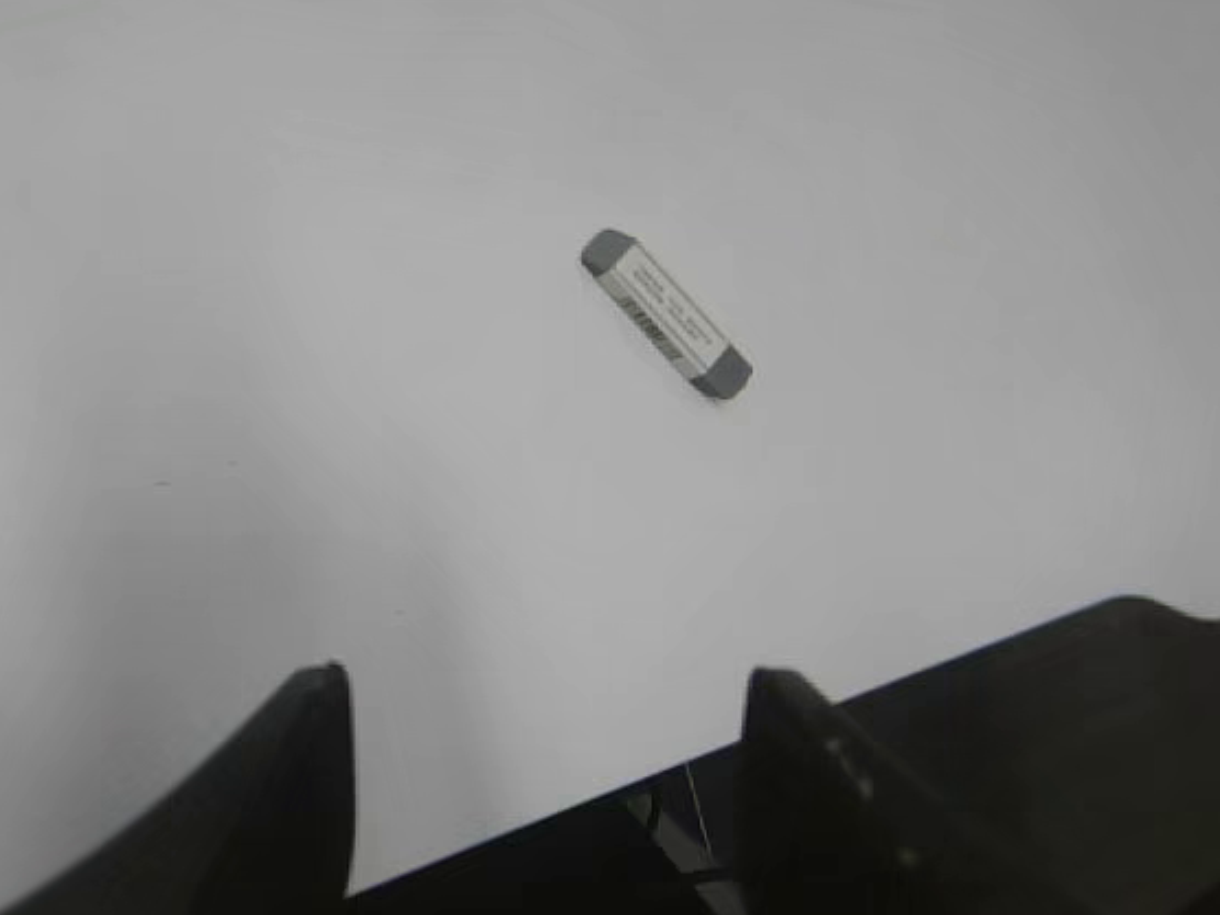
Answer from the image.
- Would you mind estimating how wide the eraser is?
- 1.7 cm
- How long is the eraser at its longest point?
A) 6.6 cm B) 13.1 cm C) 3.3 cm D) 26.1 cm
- A) 6.6 cm
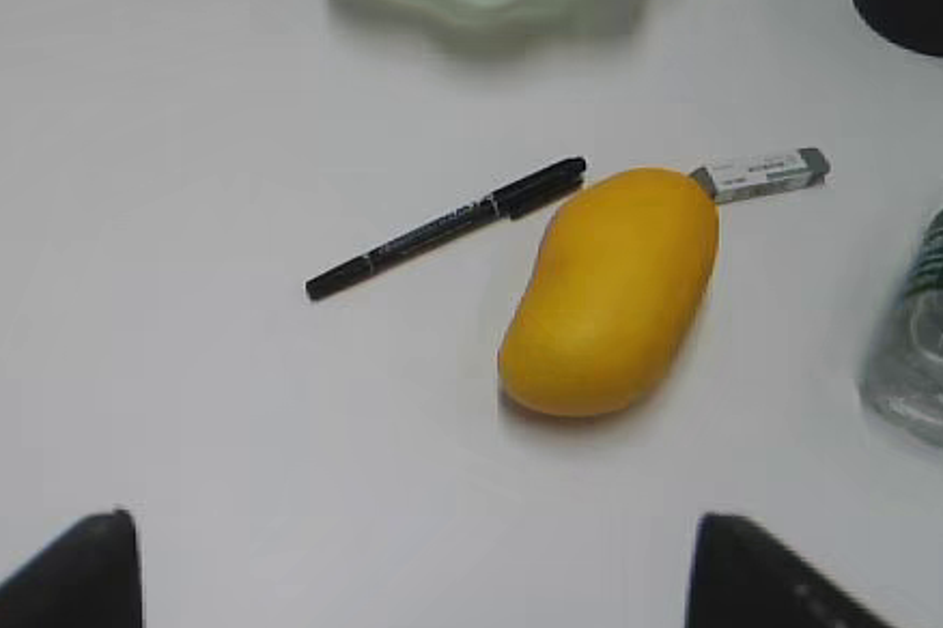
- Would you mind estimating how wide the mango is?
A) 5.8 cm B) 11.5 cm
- A) 5.8 cm
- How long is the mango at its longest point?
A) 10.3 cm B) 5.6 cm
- A) 10.3 cm
